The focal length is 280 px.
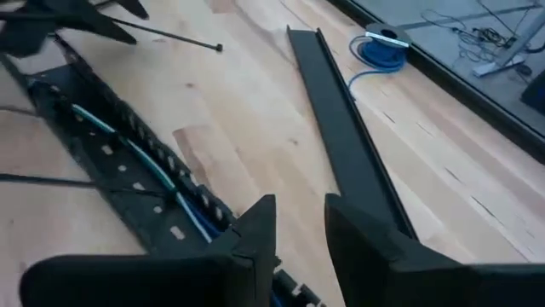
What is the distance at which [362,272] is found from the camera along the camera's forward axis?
0.07m

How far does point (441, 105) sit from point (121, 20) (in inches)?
17.31

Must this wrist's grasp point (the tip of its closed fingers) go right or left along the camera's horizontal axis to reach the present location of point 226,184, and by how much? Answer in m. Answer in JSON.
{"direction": "left", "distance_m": 0.051}

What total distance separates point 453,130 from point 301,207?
0.764 ft

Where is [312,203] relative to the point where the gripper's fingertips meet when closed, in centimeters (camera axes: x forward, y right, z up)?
(12.9, 2.2, -2.3)

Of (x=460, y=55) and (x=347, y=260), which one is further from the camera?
(x=460, y=55)

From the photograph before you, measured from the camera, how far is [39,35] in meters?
0.23

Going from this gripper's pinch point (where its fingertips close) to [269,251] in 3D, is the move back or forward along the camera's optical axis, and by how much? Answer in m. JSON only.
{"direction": "back", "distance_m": 0.034}

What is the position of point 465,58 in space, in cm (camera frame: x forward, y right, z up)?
(223.4, 156.1, 78.9)

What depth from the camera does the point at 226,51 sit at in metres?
0.36

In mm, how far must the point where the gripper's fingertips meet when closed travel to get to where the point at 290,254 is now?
113

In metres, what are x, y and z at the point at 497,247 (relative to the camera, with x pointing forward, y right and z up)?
(0.240, 0.196, -0.082)

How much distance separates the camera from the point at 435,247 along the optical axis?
0.755 feet

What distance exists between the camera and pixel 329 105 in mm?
318

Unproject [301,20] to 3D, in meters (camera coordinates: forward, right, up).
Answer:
(0.442, 0.043, 0.216)

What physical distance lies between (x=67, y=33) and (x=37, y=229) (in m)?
0.25

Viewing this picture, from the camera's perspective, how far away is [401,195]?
259 millimetres

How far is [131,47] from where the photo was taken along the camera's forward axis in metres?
0.33

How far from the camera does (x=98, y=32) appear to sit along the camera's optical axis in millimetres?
278

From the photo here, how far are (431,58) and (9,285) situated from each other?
0.51 meters

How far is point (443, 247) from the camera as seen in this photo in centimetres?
23.2

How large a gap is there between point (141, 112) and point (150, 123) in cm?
1.8

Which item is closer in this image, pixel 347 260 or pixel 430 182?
pixel 347 260

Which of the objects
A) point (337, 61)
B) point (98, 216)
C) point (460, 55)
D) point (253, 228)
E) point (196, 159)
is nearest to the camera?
point (253, 228)

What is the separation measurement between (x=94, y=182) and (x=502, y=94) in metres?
2.54

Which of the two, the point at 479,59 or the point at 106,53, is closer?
the point at 106,53

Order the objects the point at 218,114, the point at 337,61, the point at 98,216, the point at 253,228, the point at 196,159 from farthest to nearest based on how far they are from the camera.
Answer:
the point at 337,61 → the point at 218,114 → the point at 196,159 → the point at 98,216 → the point at 253,228
